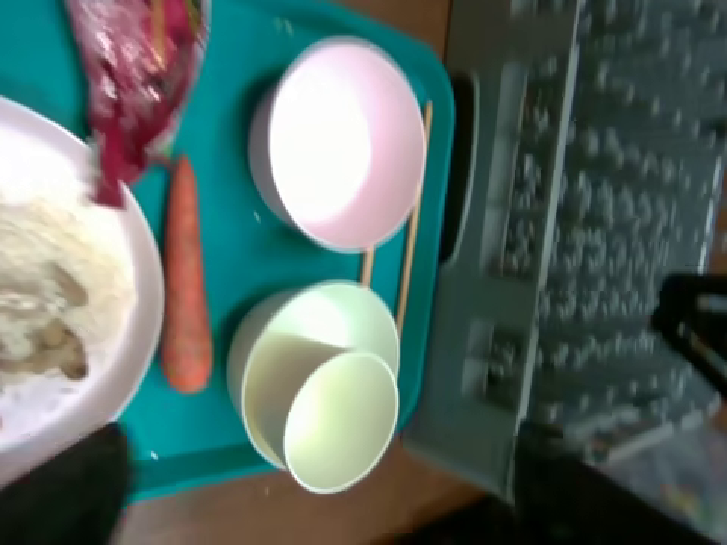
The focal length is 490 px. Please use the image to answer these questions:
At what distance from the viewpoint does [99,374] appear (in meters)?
0.250

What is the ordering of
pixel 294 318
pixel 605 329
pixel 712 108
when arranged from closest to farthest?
pixel 294 318 → pixel 605 329 → pixel 712 108

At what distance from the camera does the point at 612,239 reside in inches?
23.17

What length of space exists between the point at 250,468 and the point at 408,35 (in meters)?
0.311

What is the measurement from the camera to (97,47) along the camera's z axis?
0.221 meters

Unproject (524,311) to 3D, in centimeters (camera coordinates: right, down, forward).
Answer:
(11.2, 2.7, 35.6)

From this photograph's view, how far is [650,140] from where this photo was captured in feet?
2.000

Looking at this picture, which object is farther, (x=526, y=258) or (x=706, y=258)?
(x=706, y=258)

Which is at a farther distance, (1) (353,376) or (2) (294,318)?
(2) (294,318)

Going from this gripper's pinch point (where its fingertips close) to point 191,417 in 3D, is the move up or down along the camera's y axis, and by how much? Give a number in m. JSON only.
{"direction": "down", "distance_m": 0.055}

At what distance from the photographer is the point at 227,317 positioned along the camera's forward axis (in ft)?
0.985

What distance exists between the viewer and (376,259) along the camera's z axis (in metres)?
0.377

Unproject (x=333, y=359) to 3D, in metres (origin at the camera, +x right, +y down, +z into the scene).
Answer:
(-0.016, 0.045, 0.255)

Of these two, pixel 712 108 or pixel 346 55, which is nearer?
pixel 346 55

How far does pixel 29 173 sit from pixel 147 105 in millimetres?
63

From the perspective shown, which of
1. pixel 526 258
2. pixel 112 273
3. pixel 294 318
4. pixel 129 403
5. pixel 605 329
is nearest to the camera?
pixel 112 273

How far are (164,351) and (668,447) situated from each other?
921mm

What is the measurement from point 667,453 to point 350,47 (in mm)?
914

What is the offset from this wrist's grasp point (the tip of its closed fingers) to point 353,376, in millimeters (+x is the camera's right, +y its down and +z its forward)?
(3, 26, 189)

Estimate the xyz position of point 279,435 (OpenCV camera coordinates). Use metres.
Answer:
(-0.043, 0.082, 0.245)

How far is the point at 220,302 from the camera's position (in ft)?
0.967

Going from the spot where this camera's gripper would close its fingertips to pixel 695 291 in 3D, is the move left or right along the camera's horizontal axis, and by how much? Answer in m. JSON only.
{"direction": "right", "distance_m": 0.161}

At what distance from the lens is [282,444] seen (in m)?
0.243

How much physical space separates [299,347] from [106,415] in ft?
0.352

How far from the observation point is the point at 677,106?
2.063ft

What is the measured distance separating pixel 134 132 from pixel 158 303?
87 millimetres

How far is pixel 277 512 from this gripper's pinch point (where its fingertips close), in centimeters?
29.8
